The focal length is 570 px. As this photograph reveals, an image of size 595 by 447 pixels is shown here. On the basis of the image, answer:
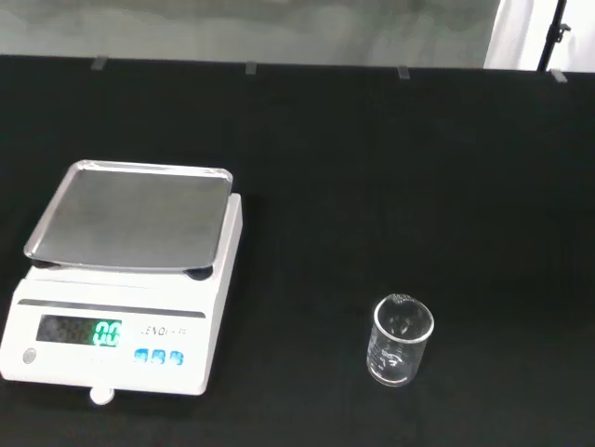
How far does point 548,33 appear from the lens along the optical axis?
1041mm

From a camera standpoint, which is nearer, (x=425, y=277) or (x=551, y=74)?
(x=425, y=277)

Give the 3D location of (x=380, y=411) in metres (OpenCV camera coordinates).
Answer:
(0.074, 0.172, 0.526)

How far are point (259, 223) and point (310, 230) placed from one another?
6.3cm

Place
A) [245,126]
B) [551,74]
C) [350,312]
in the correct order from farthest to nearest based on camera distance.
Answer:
[551,74], [245,126], [350,312]

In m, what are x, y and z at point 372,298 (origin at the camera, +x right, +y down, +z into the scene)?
(0.079, 0.081, 0.621)

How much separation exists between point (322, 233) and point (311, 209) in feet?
0.15

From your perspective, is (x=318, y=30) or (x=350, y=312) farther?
(x=318, y=30)

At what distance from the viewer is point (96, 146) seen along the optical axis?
0.79 m

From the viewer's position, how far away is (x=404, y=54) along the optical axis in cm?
109.3

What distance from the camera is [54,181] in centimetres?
73.6

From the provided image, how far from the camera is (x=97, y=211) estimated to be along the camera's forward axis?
1.939ft

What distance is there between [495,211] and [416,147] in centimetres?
15.8

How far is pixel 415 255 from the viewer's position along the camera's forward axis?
26.45 inches

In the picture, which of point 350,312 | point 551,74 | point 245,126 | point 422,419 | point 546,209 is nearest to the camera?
point 422,419

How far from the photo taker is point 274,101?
900 mm

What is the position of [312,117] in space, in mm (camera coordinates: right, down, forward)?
(19, -164, 873)

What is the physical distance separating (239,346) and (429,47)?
0.76 meters

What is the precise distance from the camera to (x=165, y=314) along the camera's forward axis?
528mm

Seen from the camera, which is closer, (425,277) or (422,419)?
(422,419)

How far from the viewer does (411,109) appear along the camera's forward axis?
2.968 ft

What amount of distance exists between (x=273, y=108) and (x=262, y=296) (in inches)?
14.80

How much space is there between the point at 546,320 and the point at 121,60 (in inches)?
30.22
